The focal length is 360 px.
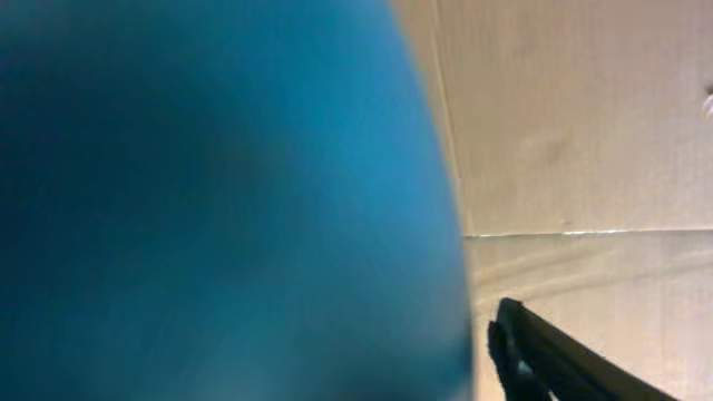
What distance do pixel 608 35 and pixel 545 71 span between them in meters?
0.048

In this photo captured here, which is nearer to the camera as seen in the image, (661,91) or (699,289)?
(661,91)

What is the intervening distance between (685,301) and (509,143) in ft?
0.694

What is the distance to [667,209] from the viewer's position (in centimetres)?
30.3

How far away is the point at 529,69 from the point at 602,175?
0.113 metres

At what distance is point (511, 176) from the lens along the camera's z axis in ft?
1.144

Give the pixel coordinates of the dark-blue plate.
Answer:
[201,191]

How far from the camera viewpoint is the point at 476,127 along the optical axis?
347 mm

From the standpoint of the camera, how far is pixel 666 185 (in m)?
0.297

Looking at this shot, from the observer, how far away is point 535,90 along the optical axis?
12.35 inches

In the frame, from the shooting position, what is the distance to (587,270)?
0.350m

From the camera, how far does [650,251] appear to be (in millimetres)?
321

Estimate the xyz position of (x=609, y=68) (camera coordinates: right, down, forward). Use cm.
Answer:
(20.5, -10.4, 28.5)

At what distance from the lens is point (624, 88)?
285 mm

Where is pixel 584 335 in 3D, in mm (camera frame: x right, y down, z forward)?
(243, 144, 376)

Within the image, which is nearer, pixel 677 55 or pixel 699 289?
pixel 677 55

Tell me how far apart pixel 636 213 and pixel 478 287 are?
0.550ft

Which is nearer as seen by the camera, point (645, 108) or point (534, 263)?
point (645, 108)
